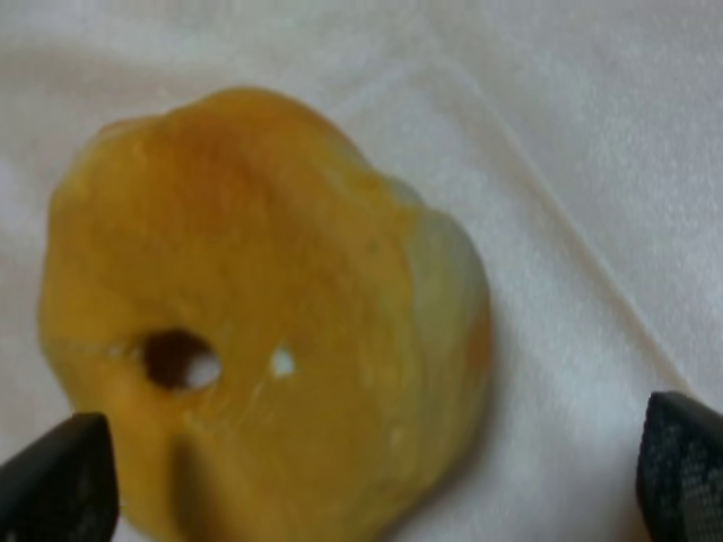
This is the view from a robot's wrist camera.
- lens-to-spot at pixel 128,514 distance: 6.4 inches
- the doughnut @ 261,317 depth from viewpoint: 5.0 inches
